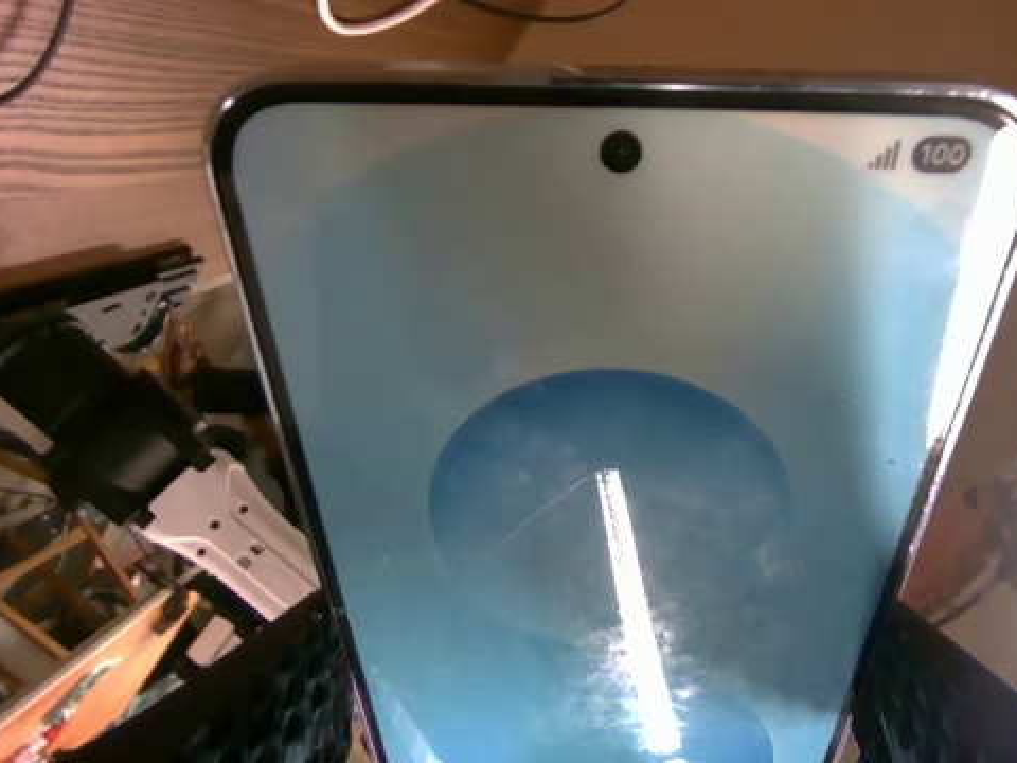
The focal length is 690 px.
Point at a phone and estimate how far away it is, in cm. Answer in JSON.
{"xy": [626, 293], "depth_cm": 6.6}
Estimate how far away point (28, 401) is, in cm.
42.9
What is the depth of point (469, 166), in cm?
6.1
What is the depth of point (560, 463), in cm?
7.6
